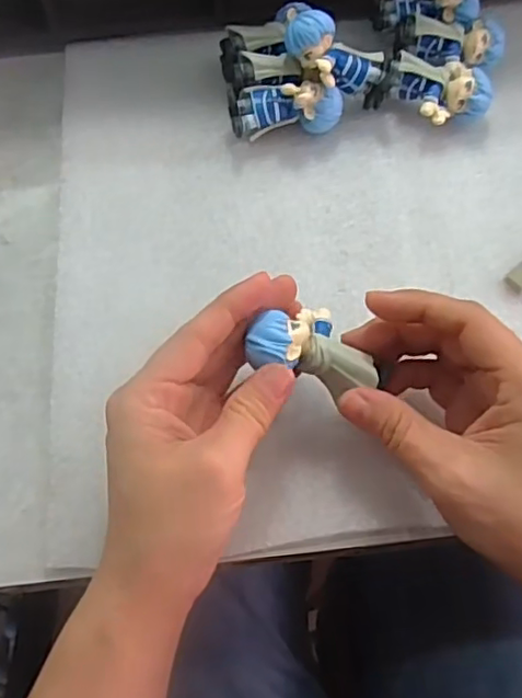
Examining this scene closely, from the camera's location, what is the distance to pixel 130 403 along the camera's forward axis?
251mm

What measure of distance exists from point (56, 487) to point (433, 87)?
28.7 centimetres

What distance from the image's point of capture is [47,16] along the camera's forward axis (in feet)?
1.251

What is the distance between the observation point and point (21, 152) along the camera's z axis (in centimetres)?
37.8

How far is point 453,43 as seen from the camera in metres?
0.372

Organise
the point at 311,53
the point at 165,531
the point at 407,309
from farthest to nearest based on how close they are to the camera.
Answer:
the point at 311,53 → the point at 407,309 → the point at 165,531

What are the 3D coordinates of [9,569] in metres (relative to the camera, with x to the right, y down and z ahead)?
(-0.111, 0.096, 0.290)

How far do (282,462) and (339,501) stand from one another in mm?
30

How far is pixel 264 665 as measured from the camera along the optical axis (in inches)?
17.16

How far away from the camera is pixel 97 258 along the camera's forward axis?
34.0 cm

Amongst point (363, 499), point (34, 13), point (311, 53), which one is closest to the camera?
point (363, 499)

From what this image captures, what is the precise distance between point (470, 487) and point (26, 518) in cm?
19.1

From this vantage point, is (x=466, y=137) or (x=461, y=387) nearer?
(x=461, y=387)

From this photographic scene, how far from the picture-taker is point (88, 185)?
358mm

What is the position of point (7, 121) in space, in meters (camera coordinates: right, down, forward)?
(-0.154, -0.138, 0.385)

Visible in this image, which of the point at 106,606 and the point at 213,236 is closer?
the point at 106,606

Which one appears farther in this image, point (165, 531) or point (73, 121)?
point (73, 121)

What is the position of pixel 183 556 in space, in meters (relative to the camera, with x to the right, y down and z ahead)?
(-0.028, 0.074, 0.240)

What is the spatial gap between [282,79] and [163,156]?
3.18 inches

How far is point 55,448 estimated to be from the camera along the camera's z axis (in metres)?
0.301

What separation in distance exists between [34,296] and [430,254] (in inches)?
8.25

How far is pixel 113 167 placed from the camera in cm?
36.4

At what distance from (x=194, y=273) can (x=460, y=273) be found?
0.138 meters
